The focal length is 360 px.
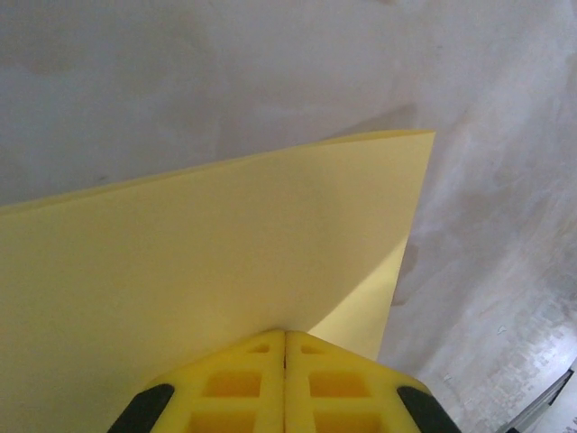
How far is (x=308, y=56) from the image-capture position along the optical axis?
0.204ft

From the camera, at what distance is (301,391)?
6.2 cm

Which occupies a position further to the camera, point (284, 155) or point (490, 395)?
point (490, 395)

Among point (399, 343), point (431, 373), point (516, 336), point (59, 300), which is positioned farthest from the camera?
point (516, 336)

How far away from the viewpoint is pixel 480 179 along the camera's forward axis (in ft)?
0.384

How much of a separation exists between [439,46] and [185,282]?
0.075m

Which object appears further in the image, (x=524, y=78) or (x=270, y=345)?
(x=524, y=78)

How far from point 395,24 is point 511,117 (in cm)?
6.5

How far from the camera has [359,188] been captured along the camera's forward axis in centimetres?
8.1

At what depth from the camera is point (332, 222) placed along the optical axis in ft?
0.267

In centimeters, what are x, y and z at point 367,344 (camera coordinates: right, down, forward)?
(2.8, 4.2, 11.9)

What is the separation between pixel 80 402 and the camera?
6.7 centimetres

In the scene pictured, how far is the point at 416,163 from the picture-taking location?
0.088m

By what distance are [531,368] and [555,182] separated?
0.907 feet

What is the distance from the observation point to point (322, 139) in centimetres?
7.2

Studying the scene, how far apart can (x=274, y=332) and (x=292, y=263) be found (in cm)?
1.9

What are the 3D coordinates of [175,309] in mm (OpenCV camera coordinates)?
(-21, 18, 69)
